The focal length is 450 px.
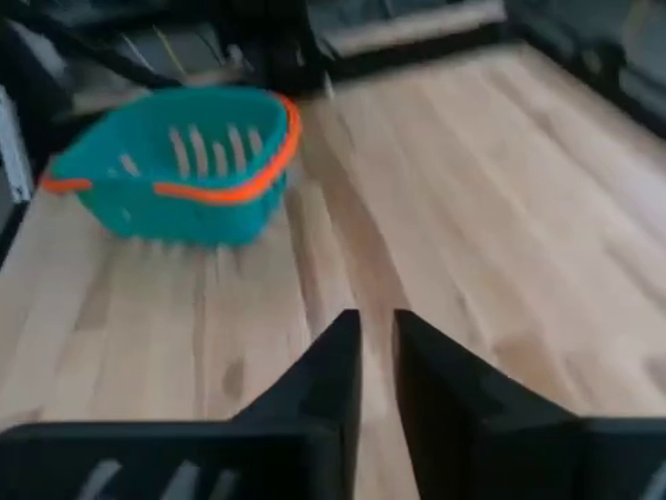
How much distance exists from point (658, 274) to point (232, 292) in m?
0.372

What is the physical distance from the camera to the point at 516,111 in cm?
57.2

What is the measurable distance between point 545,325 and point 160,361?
0.317 meters

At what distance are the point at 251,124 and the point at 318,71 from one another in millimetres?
210

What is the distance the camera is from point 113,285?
0.453 metres

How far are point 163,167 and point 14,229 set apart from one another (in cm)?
19.5

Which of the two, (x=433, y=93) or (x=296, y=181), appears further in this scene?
(x=433, y=93)

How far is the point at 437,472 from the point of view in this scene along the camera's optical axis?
7.5cm

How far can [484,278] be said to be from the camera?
39.4 centimetres

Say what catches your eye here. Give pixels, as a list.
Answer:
- basket (178, 167)

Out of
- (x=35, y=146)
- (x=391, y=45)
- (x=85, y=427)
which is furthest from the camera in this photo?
(x=391, y=45)

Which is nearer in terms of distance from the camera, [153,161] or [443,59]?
[153,161]

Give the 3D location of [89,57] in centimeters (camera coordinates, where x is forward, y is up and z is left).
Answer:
(58.8, 25.2, 32.0)

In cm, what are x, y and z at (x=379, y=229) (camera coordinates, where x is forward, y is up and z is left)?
(45.4, 2.0, -4.7)

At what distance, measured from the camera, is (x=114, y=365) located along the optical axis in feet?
1.257

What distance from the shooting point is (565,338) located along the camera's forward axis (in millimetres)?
344

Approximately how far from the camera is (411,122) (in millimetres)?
588

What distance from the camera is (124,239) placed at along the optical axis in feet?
1.649
